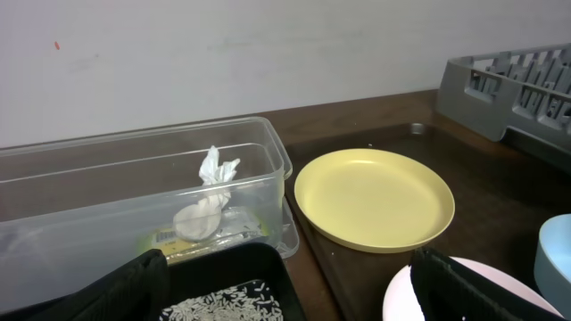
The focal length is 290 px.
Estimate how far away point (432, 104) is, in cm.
61.6
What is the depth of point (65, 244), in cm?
22.8
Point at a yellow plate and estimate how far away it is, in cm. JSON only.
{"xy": [376, 201], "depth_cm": 35.8}
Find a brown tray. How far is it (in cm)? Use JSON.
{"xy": [510, 191], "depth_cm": 36.8}
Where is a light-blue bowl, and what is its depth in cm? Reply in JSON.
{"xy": [551, 271], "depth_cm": 21.3}
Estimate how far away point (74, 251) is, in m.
0.235
